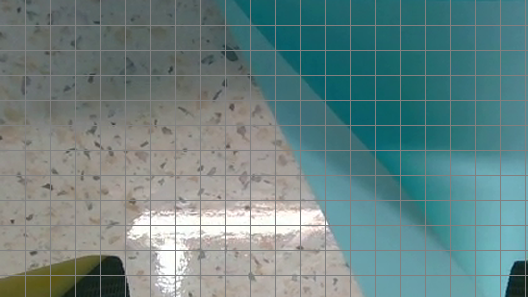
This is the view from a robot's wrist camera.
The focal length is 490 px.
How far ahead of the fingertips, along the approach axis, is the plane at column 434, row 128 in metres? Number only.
0.041
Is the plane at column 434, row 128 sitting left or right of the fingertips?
right
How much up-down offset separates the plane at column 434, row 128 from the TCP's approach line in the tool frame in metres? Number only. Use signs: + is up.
0.010
